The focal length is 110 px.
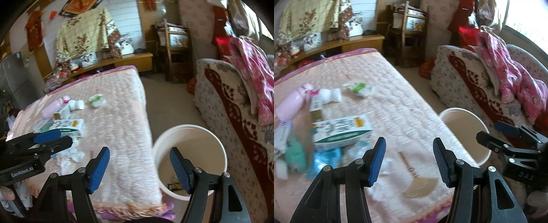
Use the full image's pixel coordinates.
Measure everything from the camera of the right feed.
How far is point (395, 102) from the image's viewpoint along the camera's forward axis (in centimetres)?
32.1

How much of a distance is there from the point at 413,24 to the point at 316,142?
1507 mm

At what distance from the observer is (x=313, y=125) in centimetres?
15.9

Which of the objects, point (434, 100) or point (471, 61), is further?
point (434, 100)

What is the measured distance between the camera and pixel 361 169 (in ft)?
0.221

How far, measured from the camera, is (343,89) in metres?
0.330

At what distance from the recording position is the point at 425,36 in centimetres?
128.0

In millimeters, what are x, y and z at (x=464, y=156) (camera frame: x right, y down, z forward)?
(123, 104, 230)

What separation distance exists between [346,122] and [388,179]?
13.3 centimetres

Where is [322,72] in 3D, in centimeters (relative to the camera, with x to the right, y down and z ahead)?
(-41.1, -18.4, 39.5)

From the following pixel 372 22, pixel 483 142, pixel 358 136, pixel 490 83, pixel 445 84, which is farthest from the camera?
pixel 372 22

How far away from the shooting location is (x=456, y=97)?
2.740ft

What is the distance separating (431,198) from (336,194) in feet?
0.580

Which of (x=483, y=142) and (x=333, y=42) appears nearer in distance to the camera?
(x=483, y=142)

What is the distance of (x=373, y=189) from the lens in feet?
0.525

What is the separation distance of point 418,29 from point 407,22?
187 mm

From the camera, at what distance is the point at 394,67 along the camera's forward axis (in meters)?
1.418
